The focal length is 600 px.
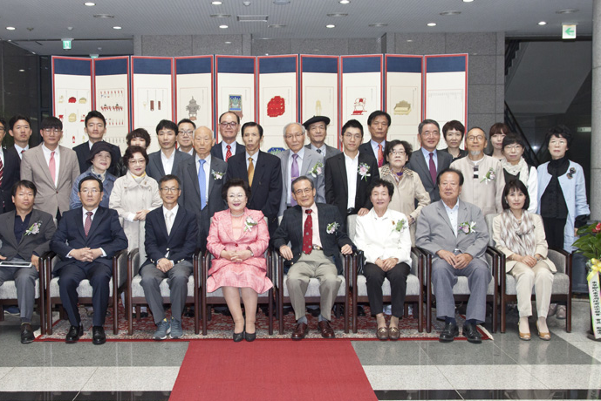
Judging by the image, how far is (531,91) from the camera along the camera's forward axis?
1190cm

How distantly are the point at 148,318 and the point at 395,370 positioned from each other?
7.68 ft

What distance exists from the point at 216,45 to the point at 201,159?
6100mm

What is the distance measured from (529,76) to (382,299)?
27.9ft

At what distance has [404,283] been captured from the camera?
480cm

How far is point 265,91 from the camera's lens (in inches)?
308

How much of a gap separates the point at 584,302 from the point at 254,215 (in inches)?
135

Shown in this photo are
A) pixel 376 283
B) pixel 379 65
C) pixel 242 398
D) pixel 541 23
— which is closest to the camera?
pixel 242 398

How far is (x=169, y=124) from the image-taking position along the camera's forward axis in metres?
5.60

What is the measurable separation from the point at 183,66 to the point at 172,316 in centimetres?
410

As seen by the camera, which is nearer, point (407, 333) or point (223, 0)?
point (407, 333)

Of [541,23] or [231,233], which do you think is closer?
[231,233]

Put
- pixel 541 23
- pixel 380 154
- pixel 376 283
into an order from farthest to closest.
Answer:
pixel 541 23
pixel 380 154
pixel 376 283

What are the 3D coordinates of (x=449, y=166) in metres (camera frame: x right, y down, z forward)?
(1.33, -0.30, 5.49)

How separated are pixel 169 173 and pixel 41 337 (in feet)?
5.98

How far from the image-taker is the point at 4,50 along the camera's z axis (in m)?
10.8

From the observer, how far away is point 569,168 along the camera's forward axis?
588cm

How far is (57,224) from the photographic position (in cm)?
540

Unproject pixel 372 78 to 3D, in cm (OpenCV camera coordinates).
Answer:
(92, -158, 787)

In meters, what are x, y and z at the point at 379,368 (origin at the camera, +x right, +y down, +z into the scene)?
(0.53, 1.13, 4.11)

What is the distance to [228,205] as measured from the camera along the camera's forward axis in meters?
5.08

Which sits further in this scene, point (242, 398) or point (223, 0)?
point (223, 0)

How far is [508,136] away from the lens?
5.72m
